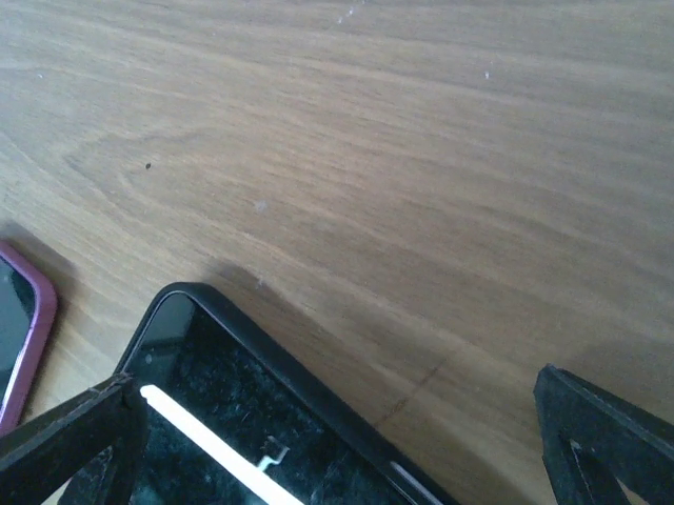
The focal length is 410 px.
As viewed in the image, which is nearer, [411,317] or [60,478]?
[60,478]

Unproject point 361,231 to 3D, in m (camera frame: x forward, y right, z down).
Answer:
(0.120, 0.007, -0.006)

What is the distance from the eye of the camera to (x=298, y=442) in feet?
0.365

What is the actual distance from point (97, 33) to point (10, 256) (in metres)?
0.104

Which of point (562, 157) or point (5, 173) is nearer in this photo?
point (562, 157)

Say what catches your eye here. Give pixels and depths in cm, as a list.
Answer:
- phone (242, 431): 11.9 cm

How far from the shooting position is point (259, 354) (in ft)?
0.390

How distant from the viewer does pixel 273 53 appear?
0.139m

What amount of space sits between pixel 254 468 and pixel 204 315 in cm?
4.7

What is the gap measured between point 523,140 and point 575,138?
0.012 metres

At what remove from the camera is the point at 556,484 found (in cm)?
8.5

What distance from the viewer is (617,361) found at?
9.2 cm

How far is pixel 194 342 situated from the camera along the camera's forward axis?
0.128m

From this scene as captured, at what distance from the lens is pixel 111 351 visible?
0.516 ft

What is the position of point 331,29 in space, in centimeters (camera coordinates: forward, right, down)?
(13.0, -0.2, -7.1)

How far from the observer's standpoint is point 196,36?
0.154m

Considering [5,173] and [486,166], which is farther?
[5,173]

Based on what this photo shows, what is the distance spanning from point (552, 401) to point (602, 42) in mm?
85
